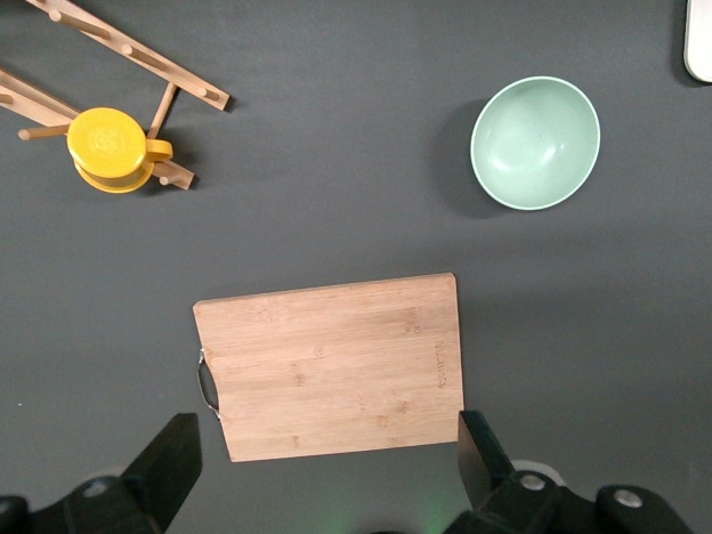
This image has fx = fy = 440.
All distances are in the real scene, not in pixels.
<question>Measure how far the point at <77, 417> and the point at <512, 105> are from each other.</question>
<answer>My estimate is 700 millimeters.</answer>
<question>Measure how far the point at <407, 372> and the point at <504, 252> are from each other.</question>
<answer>My estimate is 196 millimeters.</answer>
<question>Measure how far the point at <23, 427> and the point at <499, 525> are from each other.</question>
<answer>My estimate is 759 millimeters.</answer>
